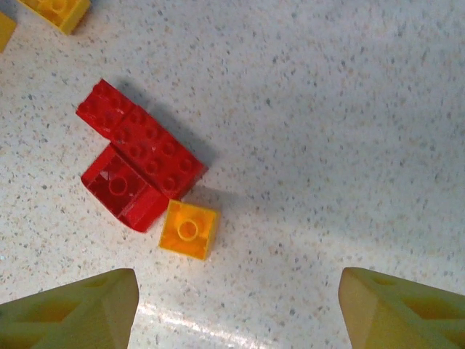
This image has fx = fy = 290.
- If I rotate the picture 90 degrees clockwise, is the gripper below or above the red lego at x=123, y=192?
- below
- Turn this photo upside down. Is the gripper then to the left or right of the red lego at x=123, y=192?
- left
